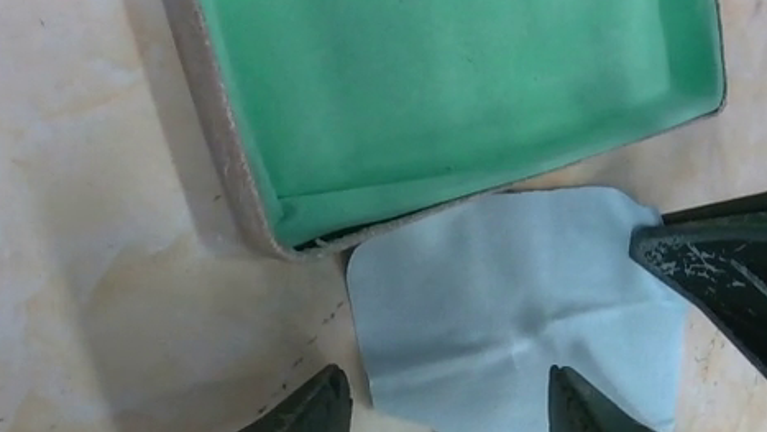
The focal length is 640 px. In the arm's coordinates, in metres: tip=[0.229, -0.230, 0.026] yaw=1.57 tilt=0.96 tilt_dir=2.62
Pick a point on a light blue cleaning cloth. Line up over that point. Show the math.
Light blue cleaning cloth: at (495, 291)
Spot straight below the gripper: (408, 373)
Gap right in the picture ≈ 0.029 m
Gap up in the picture ≈ 0.019 m
Picture right, in the arm's axes = (cos(yaw), sin(yaw)) = (cos(1.57), sin(1.57)) = (0.001, 1.000)
Picture up, in the arm's axes = (-sin(yaw), cos(yaw)) = (-1.000, 0.001)
Move = gap right · picture right + gap up · picture up = 0.029 · (0.001, 1.000) + 0.019 · (-1.000, 0.001) = (-0.019, 0.029) m
Target = tip + move = (0.229, -0.230) + (-0.019, 0.029) = (0.210, -0.201) m
Length of the move = √((-0.019)² + 0.029²) = 0.035 m
Lined up before moving (within 0.02 m)? 0.035 ≥ 0.02, so no
